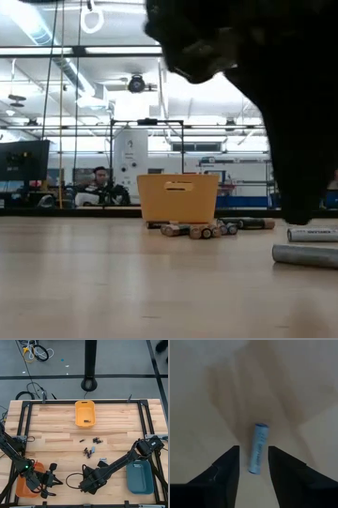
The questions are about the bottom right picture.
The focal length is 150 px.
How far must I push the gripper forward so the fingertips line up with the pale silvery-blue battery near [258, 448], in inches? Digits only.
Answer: 0.7
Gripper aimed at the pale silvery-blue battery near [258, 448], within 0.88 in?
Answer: yes
